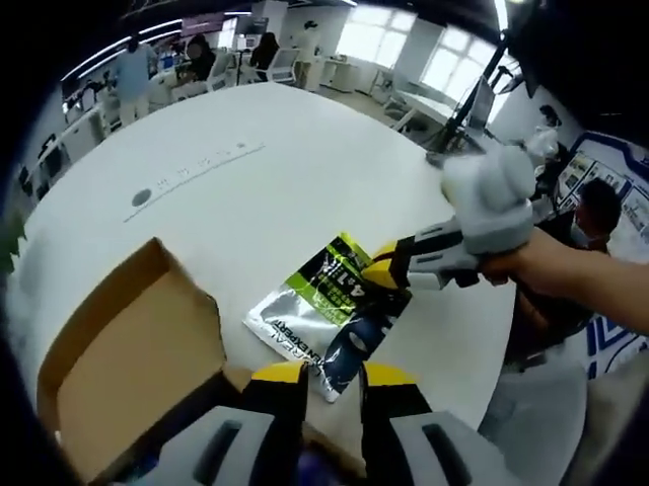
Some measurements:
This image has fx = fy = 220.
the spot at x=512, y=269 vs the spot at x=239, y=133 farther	The spot at x=239, y=133.
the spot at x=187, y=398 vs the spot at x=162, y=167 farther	The spot at x=162, y=167.
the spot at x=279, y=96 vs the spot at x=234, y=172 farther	The spot at x=279, y=96.
